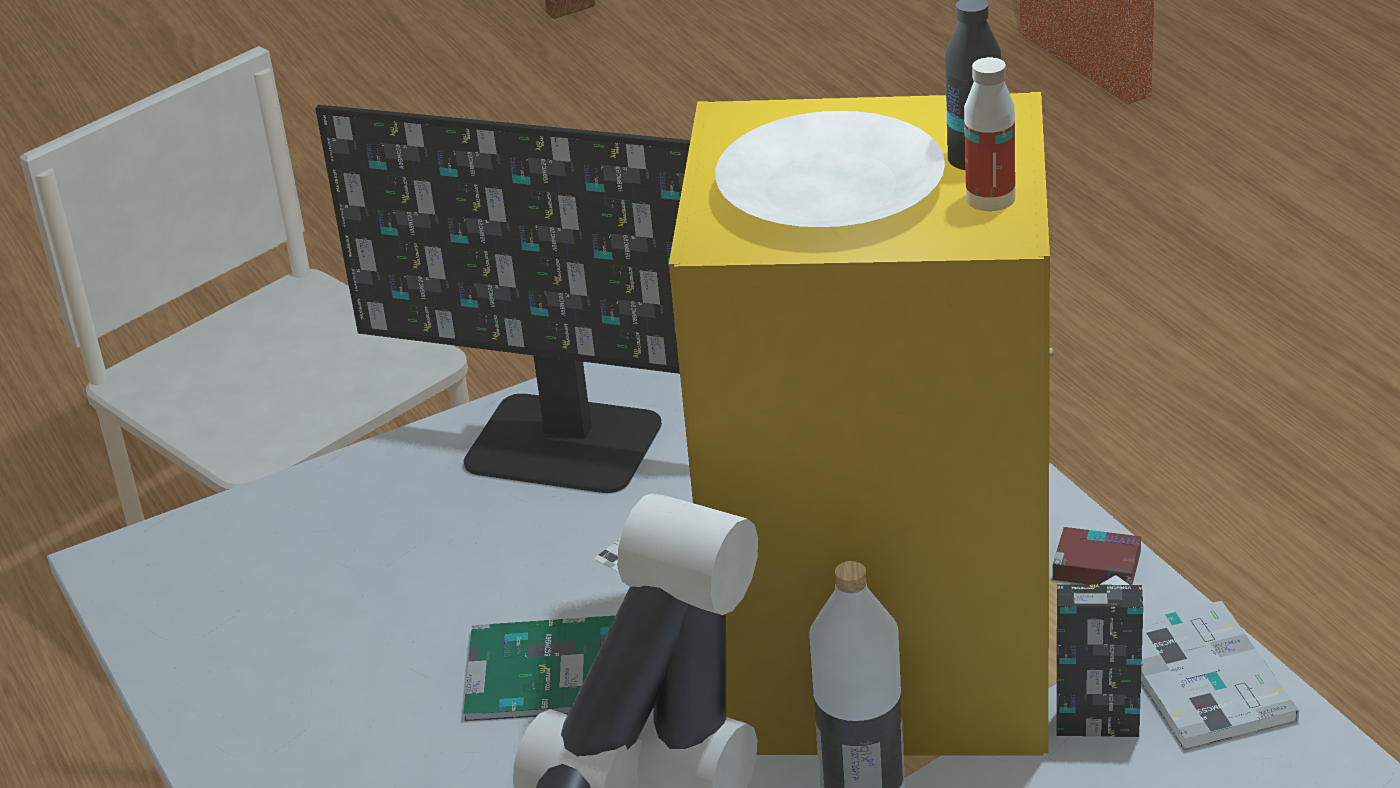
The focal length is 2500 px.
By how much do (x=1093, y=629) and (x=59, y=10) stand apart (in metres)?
3.993

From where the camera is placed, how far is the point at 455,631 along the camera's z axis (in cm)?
288.5

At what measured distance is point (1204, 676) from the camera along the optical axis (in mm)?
2697

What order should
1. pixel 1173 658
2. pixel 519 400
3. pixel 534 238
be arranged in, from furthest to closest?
pixel 519 400 > pixel 534 238 > pixel 1173 658

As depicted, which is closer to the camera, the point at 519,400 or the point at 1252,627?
the point at 519,400

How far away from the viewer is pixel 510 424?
3.196 m

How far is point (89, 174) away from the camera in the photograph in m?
3.601

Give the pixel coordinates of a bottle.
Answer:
(989, 138)

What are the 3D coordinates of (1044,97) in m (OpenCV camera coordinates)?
(0.713, -0.613, 5.175)

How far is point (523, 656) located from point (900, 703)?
1.662 ft

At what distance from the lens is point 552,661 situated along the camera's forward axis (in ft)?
9.225

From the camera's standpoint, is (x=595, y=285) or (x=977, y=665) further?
(x=595, y=285)

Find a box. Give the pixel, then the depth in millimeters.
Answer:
(1099, 660), 2598 millimeters

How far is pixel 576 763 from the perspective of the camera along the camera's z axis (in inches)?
95.85

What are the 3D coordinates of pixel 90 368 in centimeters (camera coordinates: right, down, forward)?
(-90.7, -3.8, 372.4)

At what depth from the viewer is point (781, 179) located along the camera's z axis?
2432mm

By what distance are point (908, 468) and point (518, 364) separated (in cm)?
215.3

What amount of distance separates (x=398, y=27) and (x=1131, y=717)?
135.73 inches

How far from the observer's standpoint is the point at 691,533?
2.342 meters
